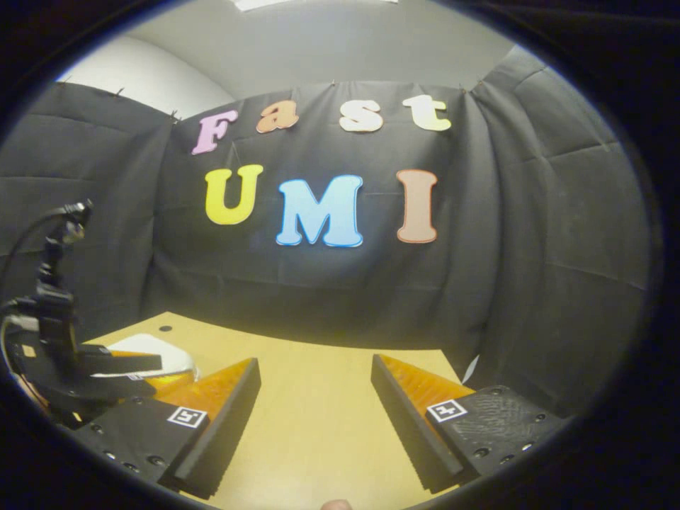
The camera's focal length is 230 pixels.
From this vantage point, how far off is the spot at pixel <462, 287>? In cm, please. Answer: 71.6
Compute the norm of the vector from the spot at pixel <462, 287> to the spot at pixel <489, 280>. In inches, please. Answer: 4.5
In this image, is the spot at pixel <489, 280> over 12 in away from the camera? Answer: yes
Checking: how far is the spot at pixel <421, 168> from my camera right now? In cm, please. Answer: 74.9
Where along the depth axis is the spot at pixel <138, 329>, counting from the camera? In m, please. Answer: 0.516
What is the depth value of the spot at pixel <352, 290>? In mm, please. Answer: 778
